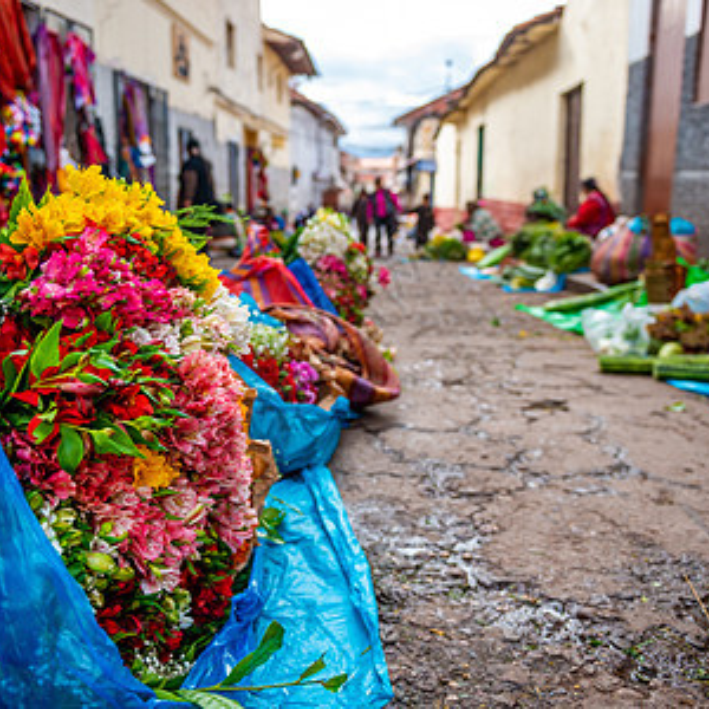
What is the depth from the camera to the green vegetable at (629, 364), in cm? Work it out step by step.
Edges: (598, 363), (653, 365)
True size parallel to the image plane ≈ 37.8 cm
Apparent size = sqrt((653 - 598)^2 + (365 - 363)^2) = 55 px
Focal length ≈ 750 px
Depth = focal length * true size / apparent size = 750 * 37.8 / 55 = 515.5 cm
